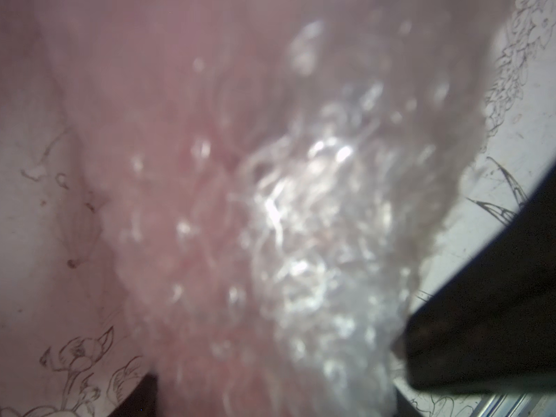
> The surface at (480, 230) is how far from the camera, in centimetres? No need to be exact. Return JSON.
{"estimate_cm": 15}
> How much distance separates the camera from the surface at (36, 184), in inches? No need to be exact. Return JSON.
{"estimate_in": 3}
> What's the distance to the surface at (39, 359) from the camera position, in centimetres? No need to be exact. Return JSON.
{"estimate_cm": 8}
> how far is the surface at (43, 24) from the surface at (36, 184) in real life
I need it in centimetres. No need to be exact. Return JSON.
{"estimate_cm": 4}
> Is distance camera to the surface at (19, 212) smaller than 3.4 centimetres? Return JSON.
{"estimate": false}
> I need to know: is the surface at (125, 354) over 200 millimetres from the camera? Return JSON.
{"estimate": false}
